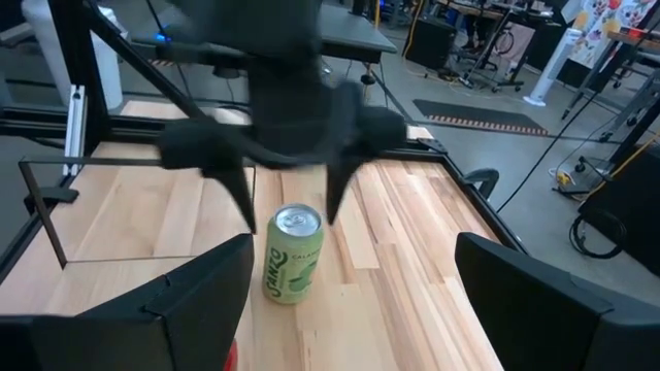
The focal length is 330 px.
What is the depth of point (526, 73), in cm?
485.2
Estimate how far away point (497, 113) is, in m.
3.75
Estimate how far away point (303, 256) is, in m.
0.37
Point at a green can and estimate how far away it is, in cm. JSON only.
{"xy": [294, 238], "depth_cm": 35.8}
